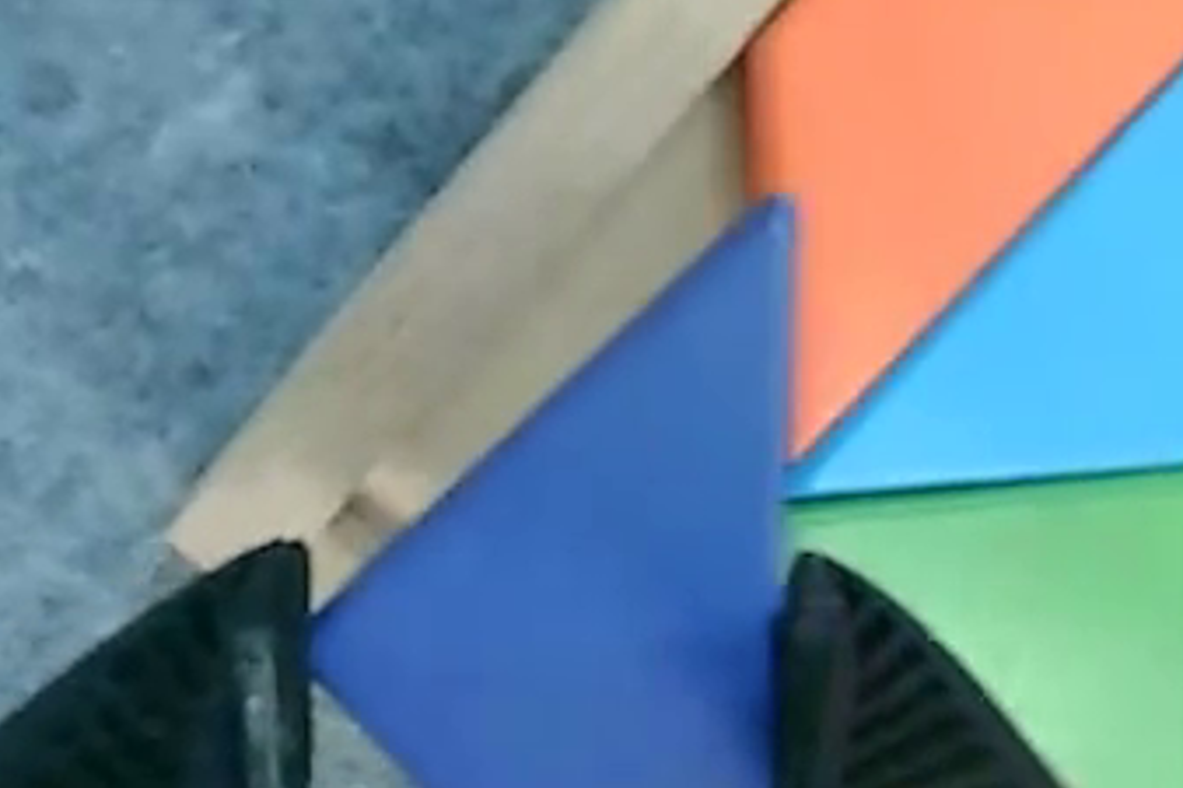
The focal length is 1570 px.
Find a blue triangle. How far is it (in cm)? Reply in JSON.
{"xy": [551, 646], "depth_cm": 11.1}
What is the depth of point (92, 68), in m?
0.13
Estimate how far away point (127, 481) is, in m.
0.14
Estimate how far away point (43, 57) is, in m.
0.13
